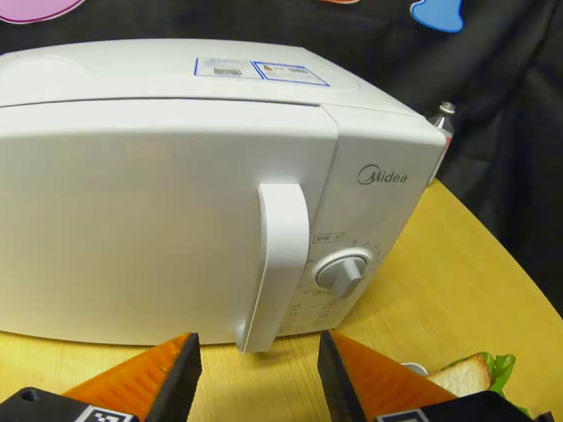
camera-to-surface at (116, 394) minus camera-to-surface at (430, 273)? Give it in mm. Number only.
-312
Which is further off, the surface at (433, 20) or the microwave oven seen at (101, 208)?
surface at (433, 20)
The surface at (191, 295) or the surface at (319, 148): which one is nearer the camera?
surface at (319, 148)
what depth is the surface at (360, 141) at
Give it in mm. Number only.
142
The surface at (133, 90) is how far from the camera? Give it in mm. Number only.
134
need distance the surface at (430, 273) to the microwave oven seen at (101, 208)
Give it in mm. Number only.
397
